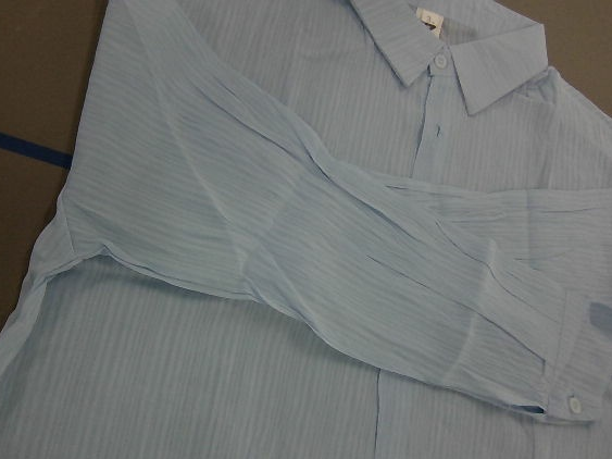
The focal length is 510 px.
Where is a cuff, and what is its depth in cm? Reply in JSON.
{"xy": [579, 374], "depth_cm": 41.0}
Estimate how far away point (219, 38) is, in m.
0.383
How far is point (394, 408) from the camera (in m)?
0.365
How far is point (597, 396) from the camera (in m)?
0.410
